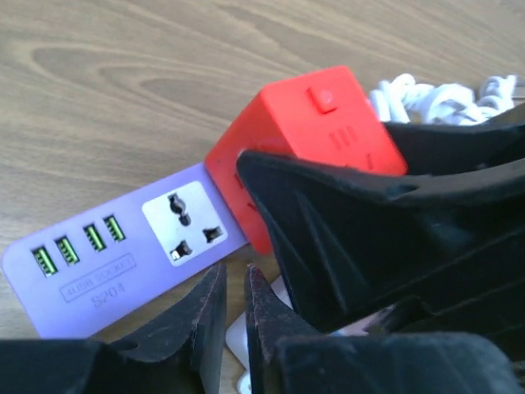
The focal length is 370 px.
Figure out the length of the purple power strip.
0.10 metres.

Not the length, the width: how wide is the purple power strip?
Around 0.05 metres, I'd say.

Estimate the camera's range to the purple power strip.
About 0.15 metres from the camera.

